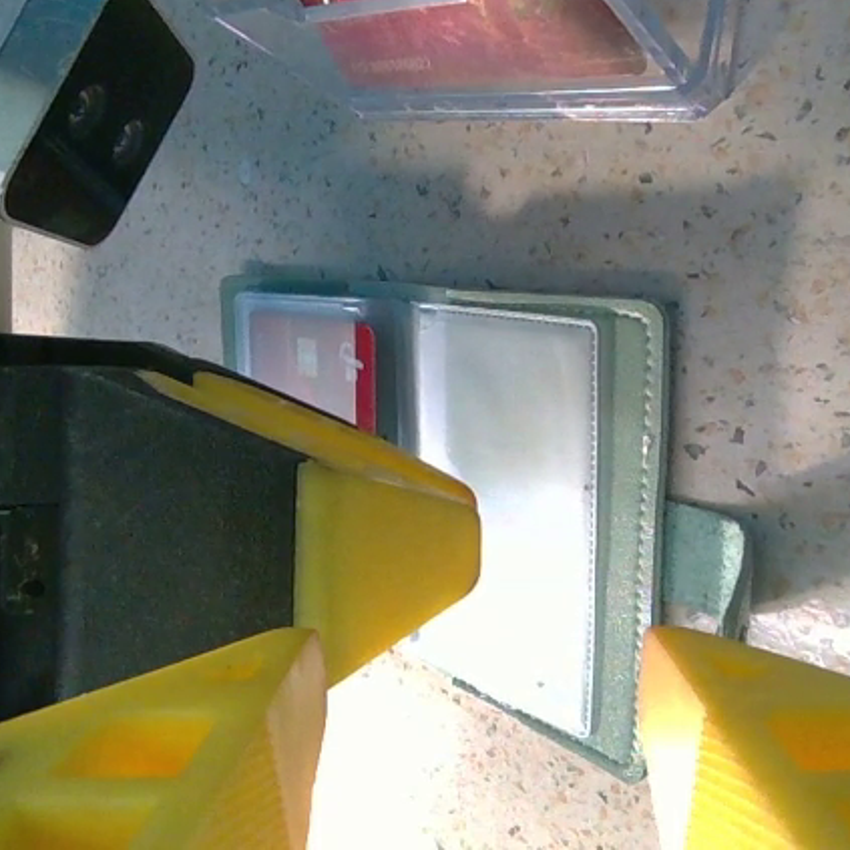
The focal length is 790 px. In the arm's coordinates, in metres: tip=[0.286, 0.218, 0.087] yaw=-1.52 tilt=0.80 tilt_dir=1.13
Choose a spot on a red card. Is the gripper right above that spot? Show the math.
Red card: at (316, 370)
Where the gripper would land: (753, 519)
Offset right in the picture ≈ -0.118 m
Offset up in the picture ≈ 0.022 m
Picture right, in the arm's axes = (cos(yaw), sin(yaw)) = (cos(-1.52), sin(-1.52)) = (0.051, -0.999)
Picture up, in the arm's axes = (-sin(yaw), cos(yaw)) = (0.999, 0.051)
Move = offset right × picture right + offset up × picture up = -0.118 × (0.051, -0.999) + 0.022 × (0.999, 0.051) = (0.016, 0.119) m
Target = tip + move = (0.286, 0.218) + (0.016, 0.119) = (0.302, 0.337) m
Length of the move = √(0.016² + 0.119²) = 0.120 m
Lined up (within 0.02 m)? 0.120 ≥ 0.02, so no
